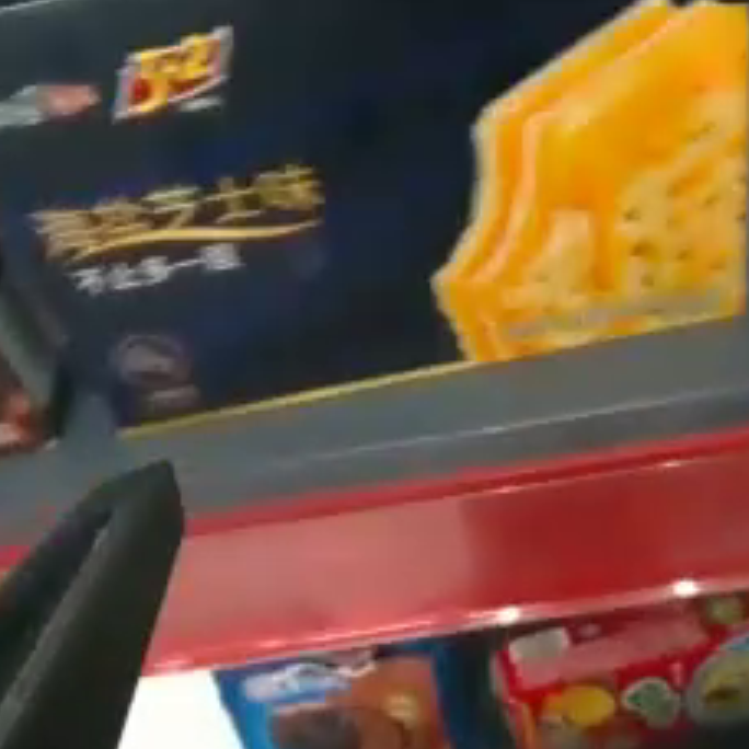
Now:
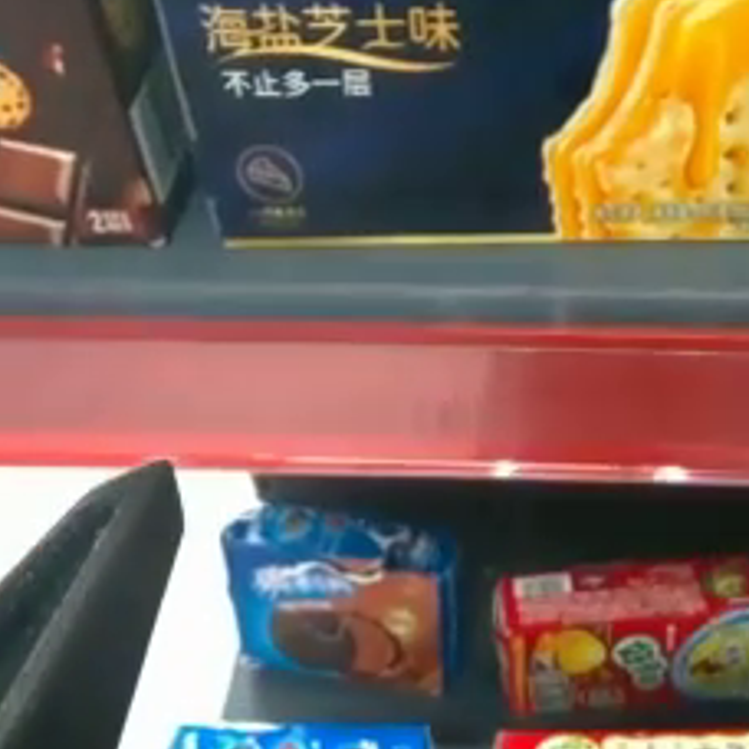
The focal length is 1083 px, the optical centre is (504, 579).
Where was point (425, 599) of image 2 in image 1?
[422, 681]
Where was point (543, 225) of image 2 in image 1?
[452, 354]
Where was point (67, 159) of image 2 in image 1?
out of view
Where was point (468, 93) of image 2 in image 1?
[340, 245]
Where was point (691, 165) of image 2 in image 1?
[598, 269]
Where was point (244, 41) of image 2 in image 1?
[88, 239]
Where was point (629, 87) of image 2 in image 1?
[512, 207]
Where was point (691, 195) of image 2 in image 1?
[604, 297]
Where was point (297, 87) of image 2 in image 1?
[156, 273]
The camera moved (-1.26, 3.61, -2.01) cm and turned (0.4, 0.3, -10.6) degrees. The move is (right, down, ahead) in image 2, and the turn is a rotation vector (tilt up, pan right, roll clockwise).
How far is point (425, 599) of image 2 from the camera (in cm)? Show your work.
Match in image 1: (422, 681)
Lens distortion: small
Corrected for the turn = (422, 681) rotated by (-0.4, -0.3, 10.6) degrees = (398, 671)
Parallax in y = 671 − 599 = 72 px
Pixels from centre = 671 − 579 = 92 px
Depth = (focal length × move down − pixels from centre × move ahead) / parallax = (1083 × 3.61 − 92 × (-2.01)) / 72 = (3909.63 − (-184.92)) / 72 = 4094.55 / 72 = 56.9 cm
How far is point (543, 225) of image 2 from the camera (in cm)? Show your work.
Match in image 1: (452, 354)
Lens distortion: small
Corrected for the turn = (452, 354) rotated by (-0.4, -0.3, 10.6) degrees = (488, 356)
Parallax in y = 356 − 225 = 131 px
Pixels from centre = 356 − 579 = -223 px
Depth = (focal length × move down − pixels from centre × move ahead) / parallax = (1083 × 3.61 − (-223) × (-2.01)) / 131 = (3909.63 − 448.23) / 131 = 3461.4 / 131 = 26.4 cm
